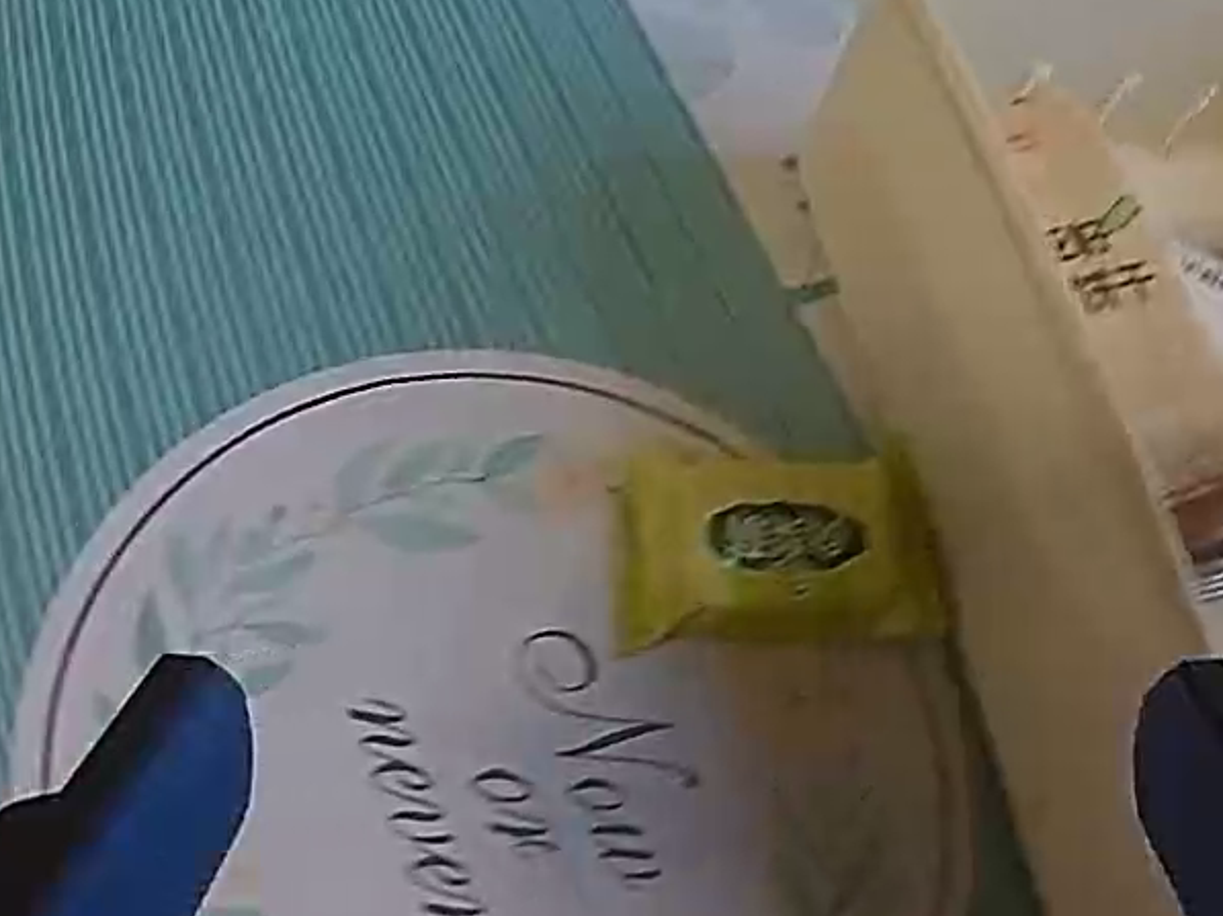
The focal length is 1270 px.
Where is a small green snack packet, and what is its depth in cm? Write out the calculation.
Location: (726, 544)
Endpoints: (620, 555), (927, 537)
Apparent span = √((927 − 620)² + (555 − 537)²) = 308 px
Physical span ≈ 7.1 cm
Depth = focal length × physical span / apparent span = 1270 × 7.1 / 308 = 29.3 cm
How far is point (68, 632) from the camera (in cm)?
23.3
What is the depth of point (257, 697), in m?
0.239
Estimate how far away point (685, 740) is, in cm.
26.1
